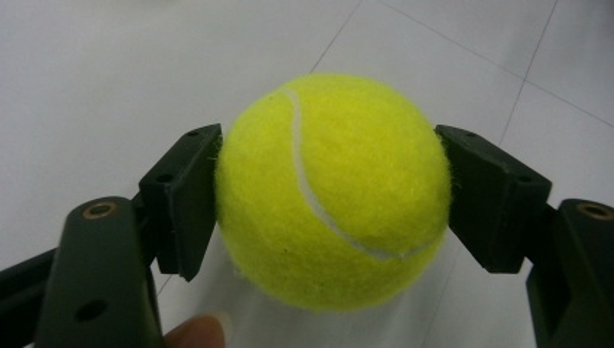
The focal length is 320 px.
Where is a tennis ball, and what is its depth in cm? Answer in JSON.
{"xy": [333, 173], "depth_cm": 7.3}
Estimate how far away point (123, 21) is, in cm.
14.2
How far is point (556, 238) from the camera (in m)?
0.069
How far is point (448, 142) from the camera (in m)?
0.098
